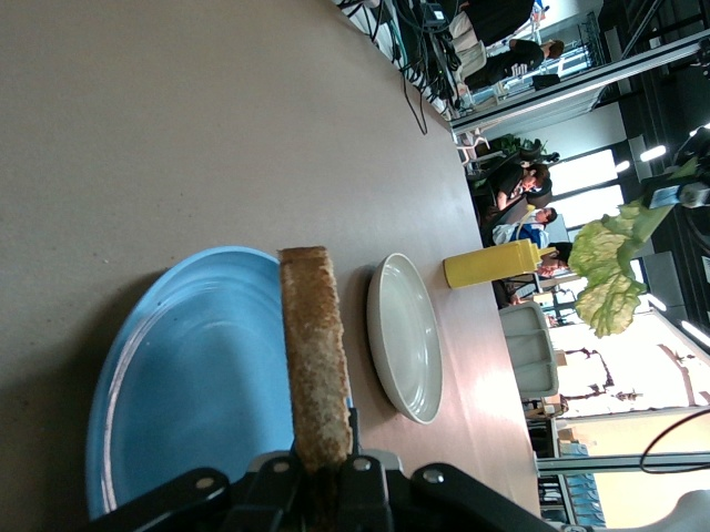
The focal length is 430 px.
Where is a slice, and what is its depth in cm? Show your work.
Pixel: (315, 345)
Edges: (306, 248), (326, 465)
Size in pixels = sqrt((326 - 306)^2 + (465 - 248)^2) = 218 px
True size ≈ 6.5 cm
Depth = focal length * true size / size in pixels = 430 * 6.5 / 218 = 12.8 cm
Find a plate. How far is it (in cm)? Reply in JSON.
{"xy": [189, 378], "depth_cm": 21.9}
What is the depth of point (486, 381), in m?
1.007
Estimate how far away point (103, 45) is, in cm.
22.8
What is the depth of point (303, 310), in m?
0.128
